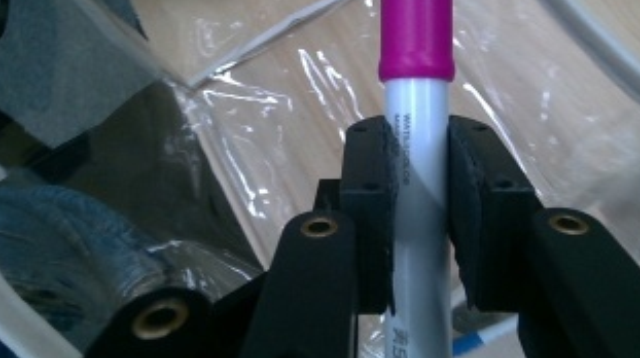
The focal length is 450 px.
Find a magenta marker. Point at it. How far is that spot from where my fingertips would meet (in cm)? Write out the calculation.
Where the fingertips would meet: at (413, 147), depth ≈ 11.2 cm
Magenta marker: at (416, 64), depth ≈ 10.5 cm
Ahead = object depth − fingertip depth = 10.5 − 11.2 = -0.7 cm
Right of the fingertips ≈ 0.0 cm
Down from the fingertips ≈ -2.0 cm
Distance = √(ahead² + right² + down²) = √((-0.7)² + 0.0² + (-2.0)²) = 2.1 cm
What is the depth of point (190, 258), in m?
0.327
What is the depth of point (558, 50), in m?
0.348
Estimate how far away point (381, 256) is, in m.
0.078
